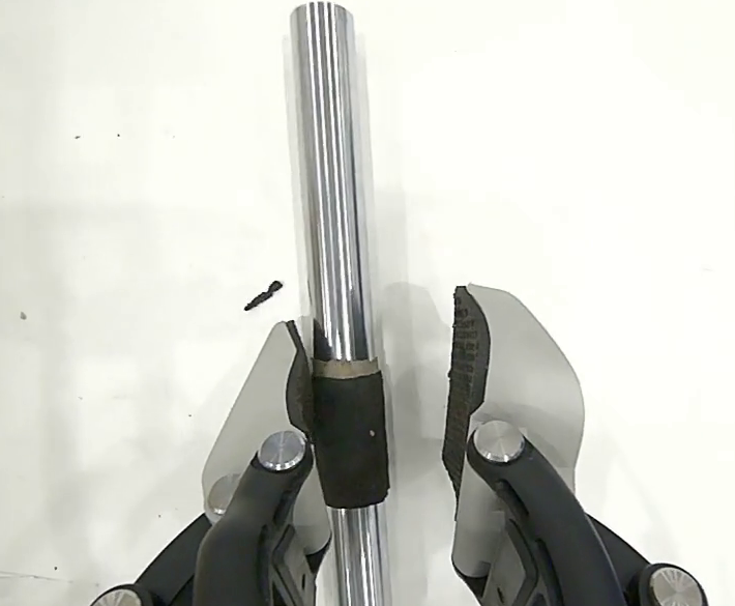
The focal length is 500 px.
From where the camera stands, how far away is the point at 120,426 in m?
0.139

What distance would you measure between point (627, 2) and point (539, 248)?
0.231 ft

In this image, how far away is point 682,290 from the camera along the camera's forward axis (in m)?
0.124

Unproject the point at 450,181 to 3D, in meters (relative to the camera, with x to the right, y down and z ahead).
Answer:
(0.019, -0.030, 0.128)

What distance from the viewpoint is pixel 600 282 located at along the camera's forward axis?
0.411ft

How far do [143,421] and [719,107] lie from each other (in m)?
0.176

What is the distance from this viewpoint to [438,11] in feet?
0.420

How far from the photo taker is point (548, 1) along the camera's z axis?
0.414 feet

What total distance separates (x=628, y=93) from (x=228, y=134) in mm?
105

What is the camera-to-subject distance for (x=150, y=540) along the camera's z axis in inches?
5.46

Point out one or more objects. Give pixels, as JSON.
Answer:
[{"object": "chrome rod", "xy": [333, 206]}]

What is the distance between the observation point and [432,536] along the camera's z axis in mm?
133

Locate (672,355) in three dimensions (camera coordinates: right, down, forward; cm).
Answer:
(8.1, 1.5, 12.4)

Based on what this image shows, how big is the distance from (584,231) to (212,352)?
102 mm

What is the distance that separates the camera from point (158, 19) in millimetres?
139
